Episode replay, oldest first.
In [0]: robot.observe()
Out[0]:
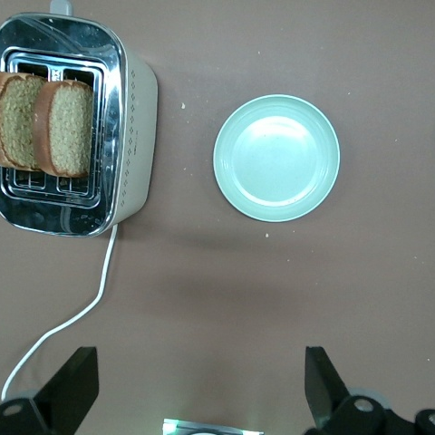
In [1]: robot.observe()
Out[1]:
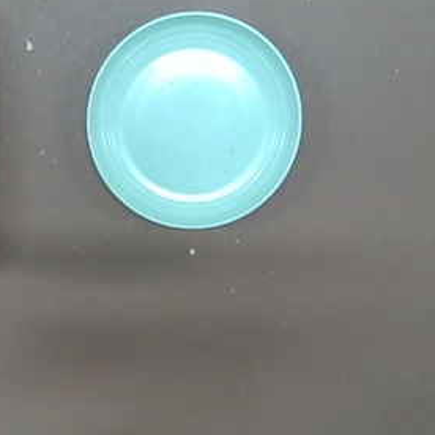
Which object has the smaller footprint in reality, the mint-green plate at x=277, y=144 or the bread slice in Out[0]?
the bread slice
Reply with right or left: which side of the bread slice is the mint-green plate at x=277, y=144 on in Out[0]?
right
